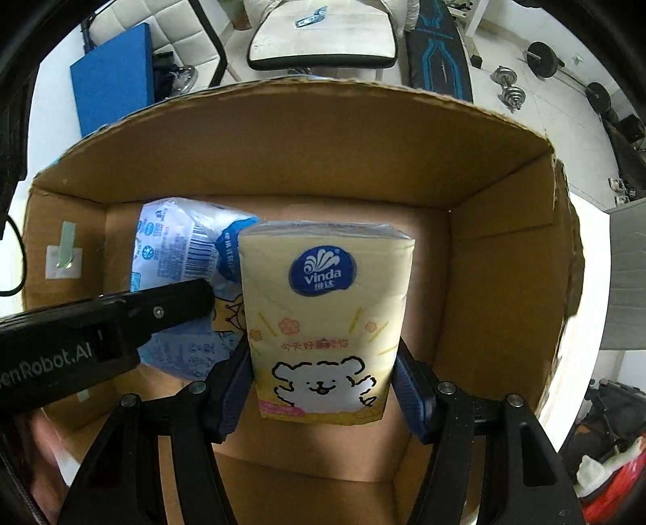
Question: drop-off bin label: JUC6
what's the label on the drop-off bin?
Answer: it's JUC6

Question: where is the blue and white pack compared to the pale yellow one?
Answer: the blue and white pack is to the left of the pale yellow one, inside the box.

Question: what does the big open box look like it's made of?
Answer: it looks like it's made of brown cardboard.

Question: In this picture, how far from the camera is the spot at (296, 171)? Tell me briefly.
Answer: Around 12 cm.

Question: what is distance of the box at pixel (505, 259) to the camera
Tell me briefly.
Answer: Roughly 9 cm.

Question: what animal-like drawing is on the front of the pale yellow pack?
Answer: a white cartoon puppy or bear

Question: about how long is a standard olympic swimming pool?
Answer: an olympic swimming pool is 50 meters long.

